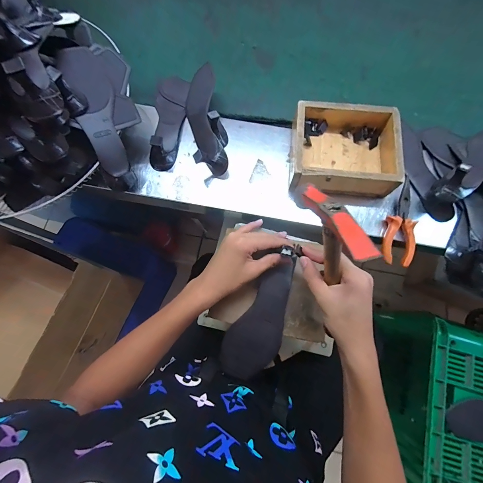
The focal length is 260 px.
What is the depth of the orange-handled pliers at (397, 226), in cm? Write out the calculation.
Edges: (403, 183), (392, 263)
Physical size parallel to the image plane ≈ 14.3 cm
Apparent size = √((403 − 392)² + (263 − 183)²) = 81 px
Distance = focal length × physical size / apparent size = 260 × 14.3 / 81 = 45.9 cm
